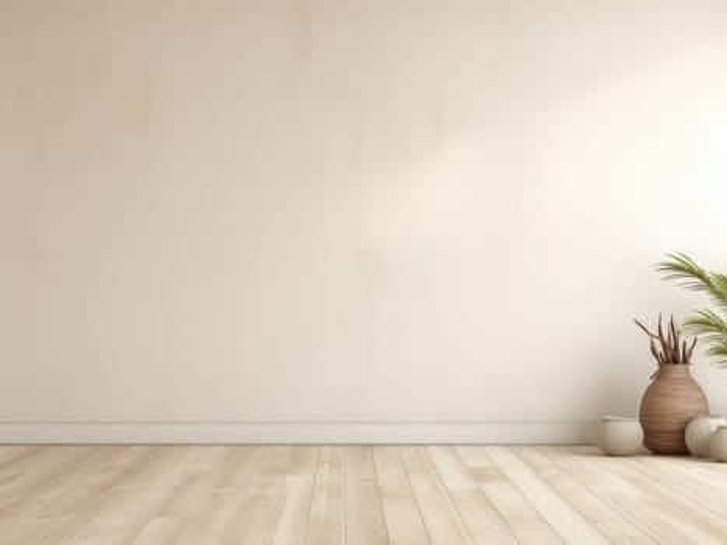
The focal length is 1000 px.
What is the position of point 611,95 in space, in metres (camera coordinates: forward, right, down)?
(4.99, 1.23, -0.88)

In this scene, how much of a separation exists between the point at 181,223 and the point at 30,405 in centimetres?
116

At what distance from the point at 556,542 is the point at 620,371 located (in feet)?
7.29

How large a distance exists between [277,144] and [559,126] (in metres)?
1.41

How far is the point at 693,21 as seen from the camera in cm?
502

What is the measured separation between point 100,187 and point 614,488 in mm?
2828

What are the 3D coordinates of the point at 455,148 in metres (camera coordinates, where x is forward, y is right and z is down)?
(4.97, 0.46, -0.62)

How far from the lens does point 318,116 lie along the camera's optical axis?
496cm

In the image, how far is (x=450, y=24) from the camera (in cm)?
499

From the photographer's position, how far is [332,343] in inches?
194

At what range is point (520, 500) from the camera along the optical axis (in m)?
3.46

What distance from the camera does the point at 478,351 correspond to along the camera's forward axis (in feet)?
16.2

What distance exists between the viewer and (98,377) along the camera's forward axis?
4.90 metres

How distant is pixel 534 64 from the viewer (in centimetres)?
500

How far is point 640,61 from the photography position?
500 centimetres

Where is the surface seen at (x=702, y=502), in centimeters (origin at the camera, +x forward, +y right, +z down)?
(345, 117, 79)

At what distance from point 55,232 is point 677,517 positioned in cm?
322

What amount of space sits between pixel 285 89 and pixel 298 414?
161 centimetres
